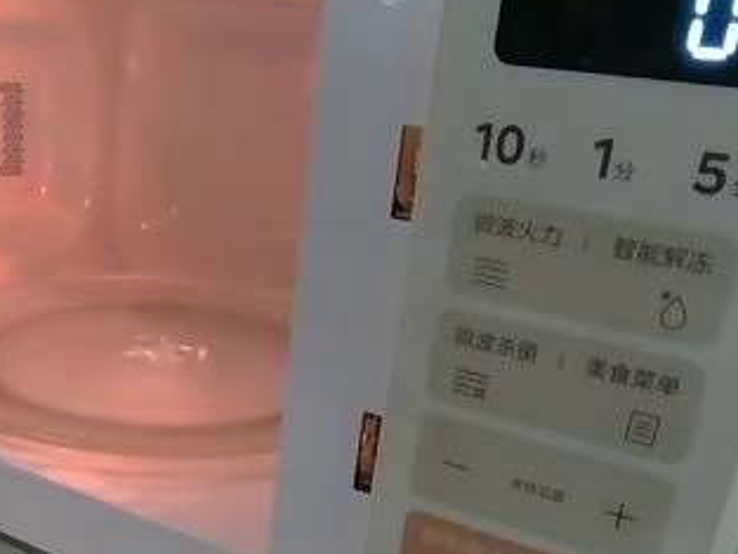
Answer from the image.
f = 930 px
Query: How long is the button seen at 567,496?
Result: 5.9 cm.
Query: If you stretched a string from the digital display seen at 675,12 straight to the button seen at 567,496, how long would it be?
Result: 10.5 cm.
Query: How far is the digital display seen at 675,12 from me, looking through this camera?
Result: 17.8 cm.
